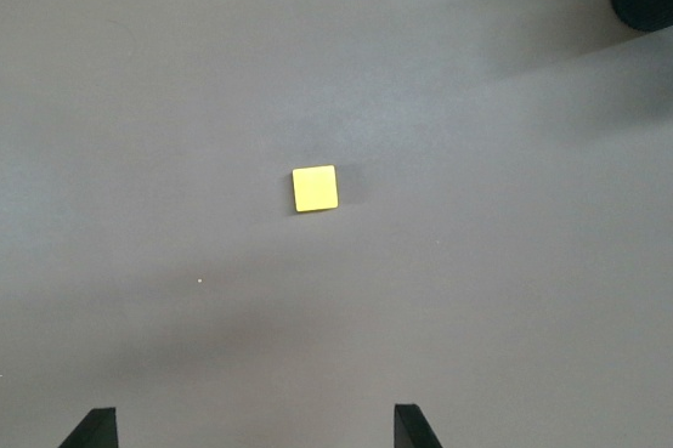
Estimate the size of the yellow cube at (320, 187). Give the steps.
Real size ~ 5.0 cm
Endpoints: (294, 190), (336, 186)
Size in pixels = sqrt((336 - 294)**2 + (190 - 186)**2) = 42 px
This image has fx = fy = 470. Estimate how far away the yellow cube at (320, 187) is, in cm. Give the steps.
Distance from the camera = focal length * real size / size in pixels = 470 * 5.0 / 42 = 56.0 cm
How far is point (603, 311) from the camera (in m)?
0.60
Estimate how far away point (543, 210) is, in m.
0.59
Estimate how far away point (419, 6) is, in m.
0.56
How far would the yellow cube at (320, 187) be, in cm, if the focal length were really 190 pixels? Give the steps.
Distance from the camera = focal length * real size / size in pixels = 190 * 5.0 / 42 = 22.6 cm
